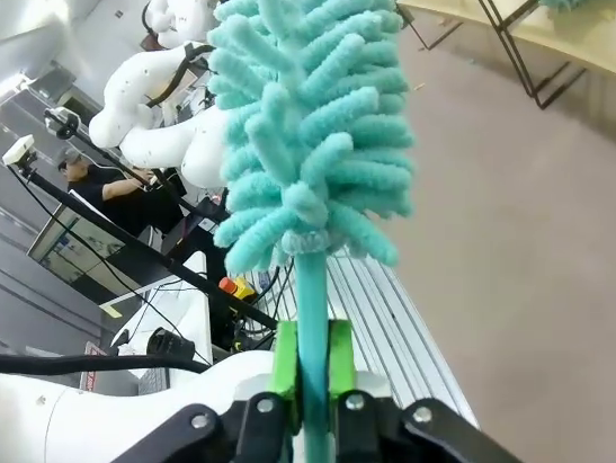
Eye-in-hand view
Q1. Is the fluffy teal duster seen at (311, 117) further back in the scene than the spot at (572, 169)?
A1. No

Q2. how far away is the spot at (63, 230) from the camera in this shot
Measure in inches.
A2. 39.3 inches

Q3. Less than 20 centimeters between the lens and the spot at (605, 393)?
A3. No

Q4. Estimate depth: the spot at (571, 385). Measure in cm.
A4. 37.2 centimeters

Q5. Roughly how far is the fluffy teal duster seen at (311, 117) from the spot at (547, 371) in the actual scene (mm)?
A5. 453 millimeters

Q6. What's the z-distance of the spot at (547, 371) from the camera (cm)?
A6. 40.4 centimeters

